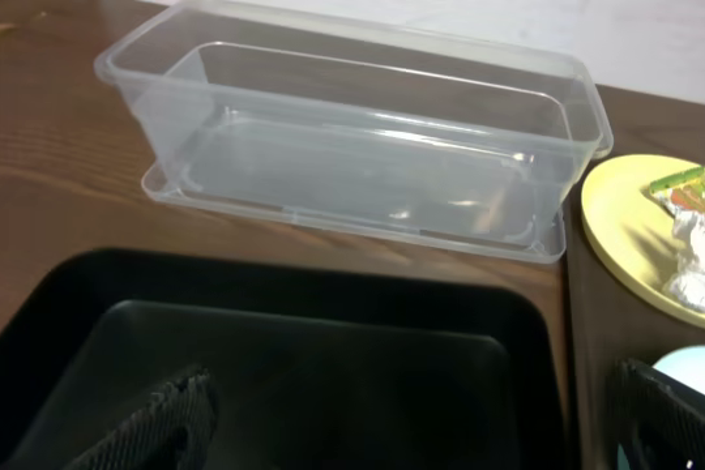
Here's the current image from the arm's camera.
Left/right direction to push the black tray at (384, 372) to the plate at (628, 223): right.
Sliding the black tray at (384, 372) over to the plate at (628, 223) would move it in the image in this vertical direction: up.
